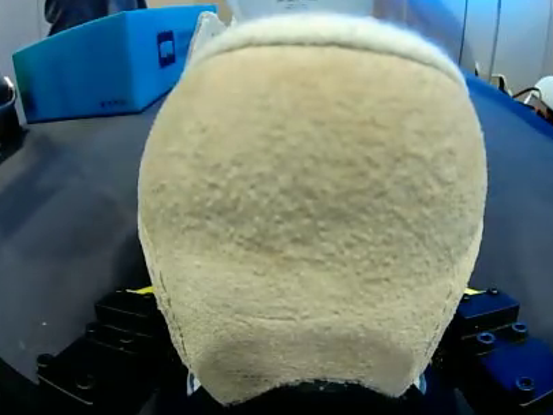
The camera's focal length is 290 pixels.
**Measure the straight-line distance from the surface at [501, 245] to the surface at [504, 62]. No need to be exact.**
2.33 m.

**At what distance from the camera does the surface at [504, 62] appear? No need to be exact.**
1.47 m.

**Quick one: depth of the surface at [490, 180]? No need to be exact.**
0.20 m.

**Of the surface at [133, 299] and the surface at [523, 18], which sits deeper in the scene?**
The surface at [523, 18].

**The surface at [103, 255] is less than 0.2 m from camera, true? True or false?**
True.

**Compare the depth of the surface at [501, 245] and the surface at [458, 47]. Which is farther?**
The surface at [458, 47].

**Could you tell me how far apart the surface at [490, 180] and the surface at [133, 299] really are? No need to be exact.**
0.26 m.

